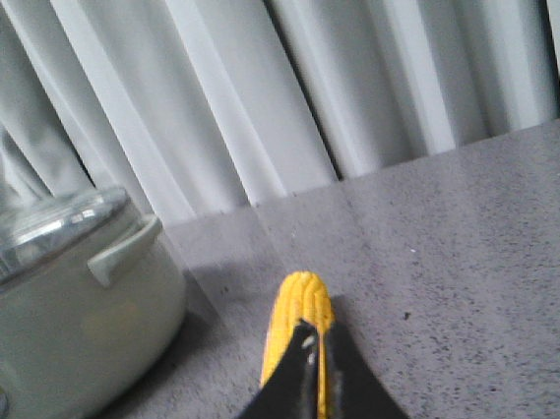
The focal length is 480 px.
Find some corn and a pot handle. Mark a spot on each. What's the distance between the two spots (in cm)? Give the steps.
Corn: pixel (302, 299), depth ≈ 35.4 cm
Pot handle: pixel (119, 258), depth ≈ 36.5 cm
Gap across the image ≈ 14.1 cm
Depth gap = 36.5 - 35.4 = 1.1 cm
Distance = √(gap across the image² + depth gap²) = √(14.1² + 1.1²) = 14.1 cm
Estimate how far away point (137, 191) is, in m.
0.81
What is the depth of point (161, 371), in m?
0.42
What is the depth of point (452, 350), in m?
0.32
